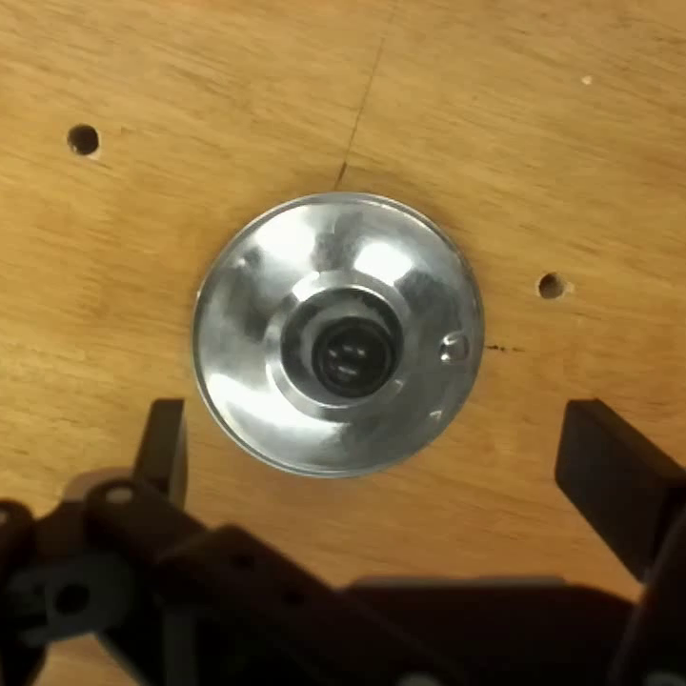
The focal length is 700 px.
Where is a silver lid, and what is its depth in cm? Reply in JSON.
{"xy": [337, 334], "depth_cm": 19.9}
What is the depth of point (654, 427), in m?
0.24
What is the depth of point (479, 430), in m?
0.24
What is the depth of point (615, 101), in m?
0.21
